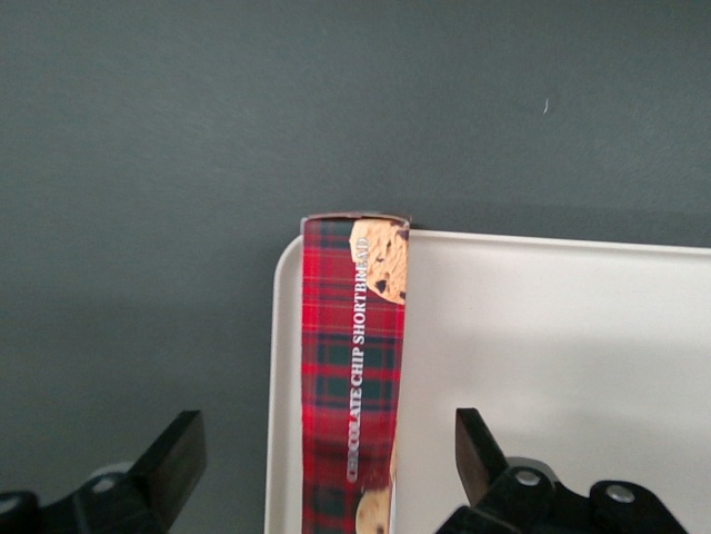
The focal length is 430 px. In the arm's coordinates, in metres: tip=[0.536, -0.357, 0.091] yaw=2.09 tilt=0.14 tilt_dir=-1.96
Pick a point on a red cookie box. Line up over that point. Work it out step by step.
Red cookie box: pixel (353, 379)
Going straight down, the gripper lands at: (326, 411)
Gap right in the picture: about 0.011 m
Gap up in the picture: about 0.016 m
Picture right, in the arm's axes = (cos(yaw), sin(yaw)) = (cos(2.09), sin(2.09)) = (-0.496, 0.868)
Picture up, in the arm's axes = (-sin(yaw), cos(yaw)) = (-0.868, -0.496)
Move = gap right * picture right + gap up * picture up = 0.011 * (-0.496, 0.868) + 0.016 * (-0.868, -0.496) = (-0.019, 0.002) m
Target = tip + move = (0.536, -0.357) + (-0.019, 0.002) = (0.517, -0.355) m
Length of the move = sqrt((-0.019)^2 + 0.002^2) = 0.019 m
Lined up before the move (within 0.02 m)? 0.019 < 0.02, so yes
